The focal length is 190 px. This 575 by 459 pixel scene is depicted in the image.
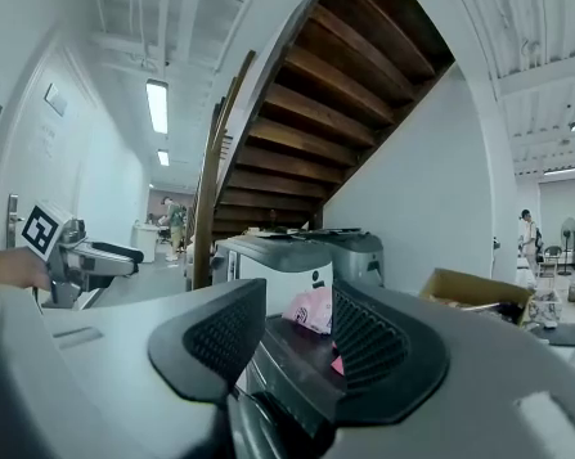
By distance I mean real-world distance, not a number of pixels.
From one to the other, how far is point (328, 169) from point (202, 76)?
161.7 centimetres

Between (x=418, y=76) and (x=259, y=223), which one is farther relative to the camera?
(x=259, y=223)

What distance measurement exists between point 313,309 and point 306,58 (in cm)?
125.3

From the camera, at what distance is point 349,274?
1.370 metres

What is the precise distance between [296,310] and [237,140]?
1157 mm

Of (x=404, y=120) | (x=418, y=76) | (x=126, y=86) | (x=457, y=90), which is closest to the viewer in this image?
(x=457, y=90)

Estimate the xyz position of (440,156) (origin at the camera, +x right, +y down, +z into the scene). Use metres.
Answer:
(1.149, -0.499, 1.138)

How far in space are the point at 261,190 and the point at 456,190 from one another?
1619mm

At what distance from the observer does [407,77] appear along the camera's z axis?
107.6cm

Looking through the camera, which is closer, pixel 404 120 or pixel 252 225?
pixel 404 120

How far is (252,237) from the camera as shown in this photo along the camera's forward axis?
1.148 m

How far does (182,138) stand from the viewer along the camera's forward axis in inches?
117.96

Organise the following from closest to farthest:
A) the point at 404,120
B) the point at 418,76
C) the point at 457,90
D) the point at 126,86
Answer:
the point at 457,90, the point at 418,76, the point at 404,120, the point at 126,86

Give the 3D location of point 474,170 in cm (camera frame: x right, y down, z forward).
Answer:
(128.4, -34.1, 96.6)

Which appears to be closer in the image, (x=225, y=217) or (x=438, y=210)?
(x=438, y=210)

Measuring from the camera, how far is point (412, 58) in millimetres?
871

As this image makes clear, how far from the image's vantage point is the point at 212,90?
5.549 feet

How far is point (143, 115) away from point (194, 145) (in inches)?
45.98

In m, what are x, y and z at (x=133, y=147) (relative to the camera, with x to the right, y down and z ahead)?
(-2.846, -1.349, 2.814)

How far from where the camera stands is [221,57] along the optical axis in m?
1.037

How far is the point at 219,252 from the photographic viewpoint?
1152 mm

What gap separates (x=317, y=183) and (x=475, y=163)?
146.0 cm

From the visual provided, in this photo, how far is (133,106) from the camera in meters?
1.954
